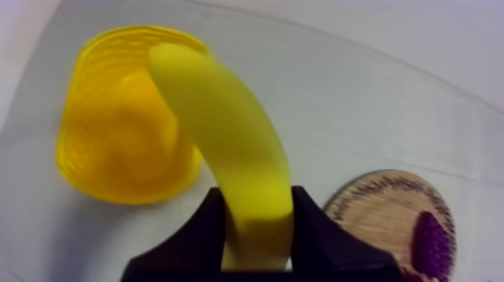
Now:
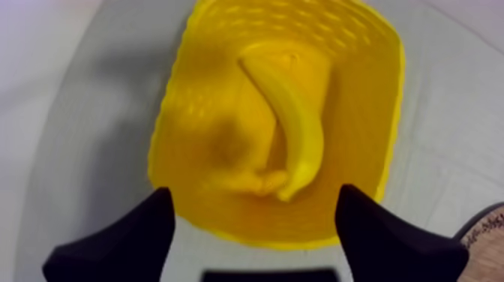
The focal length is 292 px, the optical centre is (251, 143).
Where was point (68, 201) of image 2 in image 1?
[16, 211]
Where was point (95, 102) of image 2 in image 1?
[32, 135]
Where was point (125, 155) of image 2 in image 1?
[53, 171]
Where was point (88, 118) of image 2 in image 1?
[27, 147]
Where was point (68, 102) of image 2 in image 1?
[13, 137]
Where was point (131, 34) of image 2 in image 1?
[54, 84]
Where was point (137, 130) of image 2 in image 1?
hidden
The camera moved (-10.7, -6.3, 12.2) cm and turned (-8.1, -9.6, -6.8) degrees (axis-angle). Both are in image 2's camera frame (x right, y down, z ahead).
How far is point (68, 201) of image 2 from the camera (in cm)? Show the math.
In image 1: (16, 211)
Lens distortion: too large to triangulate
Estimated depth ≈ 33.4 cm
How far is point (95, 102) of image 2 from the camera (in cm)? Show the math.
In image 1: (32, 135)
Lens distortion: too large to triangulate
Estimated depth ≈ 34.2 cm
